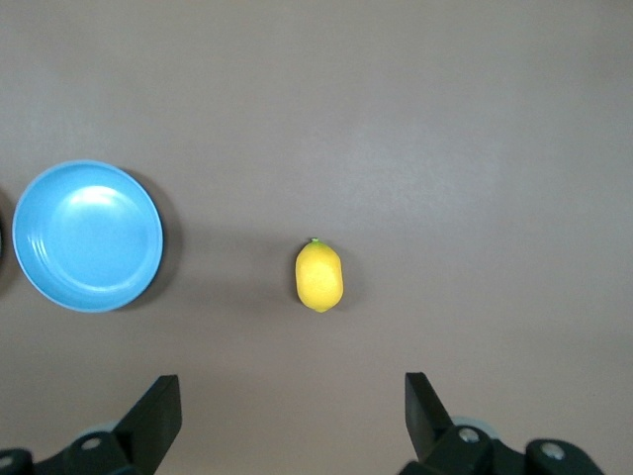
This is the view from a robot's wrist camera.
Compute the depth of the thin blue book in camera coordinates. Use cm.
Not in this picture.

Give the pixel coordinates of a blue plate.
<87, 237>

Tell me how far into the scene pixel <397, 96> sits, measured from the camera. Use cm.
49.8

